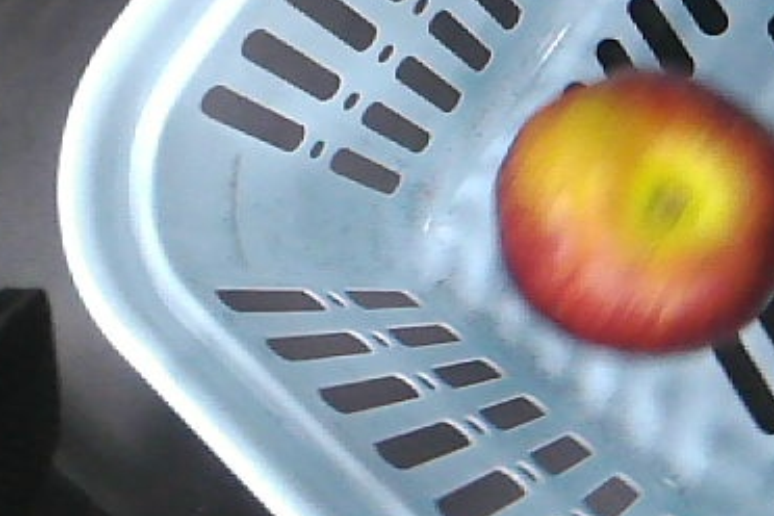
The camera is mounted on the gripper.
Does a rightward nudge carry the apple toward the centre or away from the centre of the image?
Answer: Away from the centre
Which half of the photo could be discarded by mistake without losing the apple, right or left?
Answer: Left
